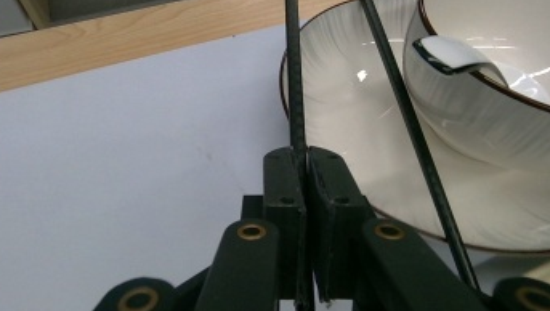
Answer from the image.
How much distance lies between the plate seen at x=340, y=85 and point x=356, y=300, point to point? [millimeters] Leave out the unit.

157

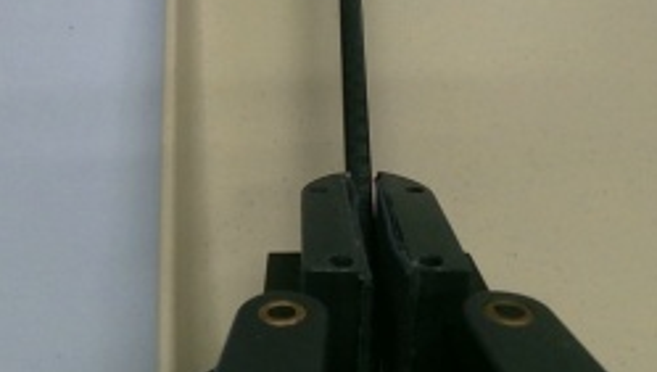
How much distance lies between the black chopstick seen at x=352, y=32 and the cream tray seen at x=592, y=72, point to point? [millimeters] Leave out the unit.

76

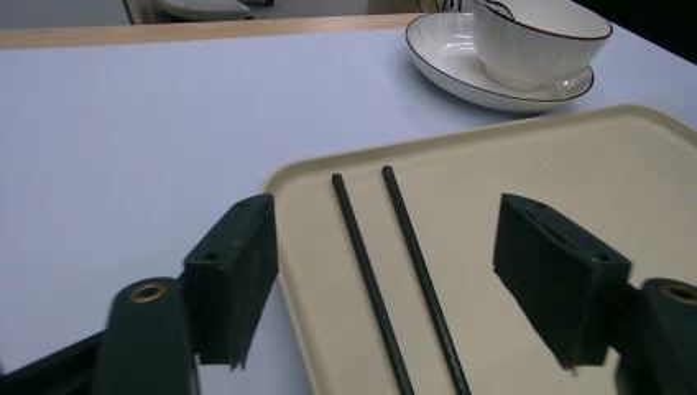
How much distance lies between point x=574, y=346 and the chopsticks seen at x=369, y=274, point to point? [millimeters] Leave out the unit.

123

